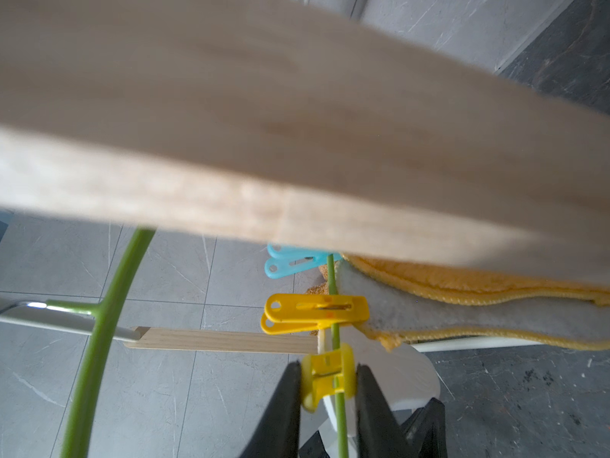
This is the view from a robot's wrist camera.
What's the depth to the small yellow plastic clip located at [328, 372]? Round it. Reply in plain English. Estimated at 11 cm.
